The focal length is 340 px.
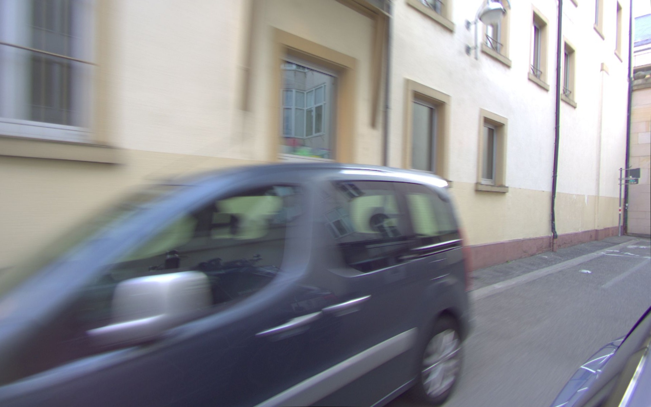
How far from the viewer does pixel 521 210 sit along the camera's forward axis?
8.78 meters

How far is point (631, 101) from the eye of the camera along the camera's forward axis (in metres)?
16.5

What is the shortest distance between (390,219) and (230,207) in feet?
4.63

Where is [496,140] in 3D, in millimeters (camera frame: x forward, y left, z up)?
(8215, -4271, 1387)

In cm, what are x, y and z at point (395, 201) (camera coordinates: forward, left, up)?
(226, -50, -1)

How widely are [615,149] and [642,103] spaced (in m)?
3.86

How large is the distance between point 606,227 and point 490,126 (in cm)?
950

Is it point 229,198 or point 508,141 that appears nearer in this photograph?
point 229,198

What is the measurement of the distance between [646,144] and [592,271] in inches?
544

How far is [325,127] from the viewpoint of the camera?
5536 mm

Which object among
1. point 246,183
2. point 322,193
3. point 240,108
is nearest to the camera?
point 246,183

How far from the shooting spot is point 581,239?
38.9 ft

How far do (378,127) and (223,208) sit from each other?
4151 millimetres

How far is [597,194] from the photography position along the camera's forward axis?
524 inches

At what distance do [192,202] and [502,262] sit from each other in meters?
8.34

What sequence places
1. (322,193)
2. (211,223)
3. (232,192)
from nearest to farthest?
(232,192) < (322,193) < (211,223)

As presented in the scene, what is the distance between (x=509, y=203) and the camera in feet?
27.4

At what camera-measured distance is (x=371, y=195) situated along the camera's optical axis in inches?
89.4

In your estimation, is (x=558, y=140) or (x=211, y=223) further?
(x=558, y=140)

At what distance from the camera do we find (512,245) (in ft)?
27.5

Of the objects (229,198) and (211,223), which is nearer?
(229,198)

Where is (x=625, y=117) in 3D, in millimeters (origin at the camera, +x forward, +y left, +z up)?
(15833, -14320, 3722)

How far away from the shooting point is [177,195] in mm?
1402
